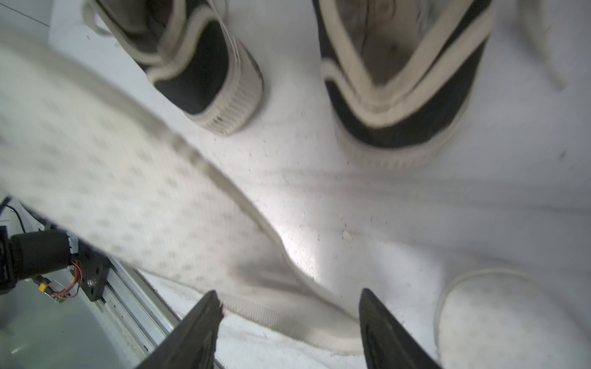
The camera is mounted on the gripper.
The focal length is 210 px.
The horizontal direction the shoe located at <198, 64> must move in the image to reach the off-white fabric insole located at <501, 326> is right.
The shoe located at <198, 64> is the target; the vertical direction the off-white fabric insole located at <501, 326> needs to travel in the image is up.
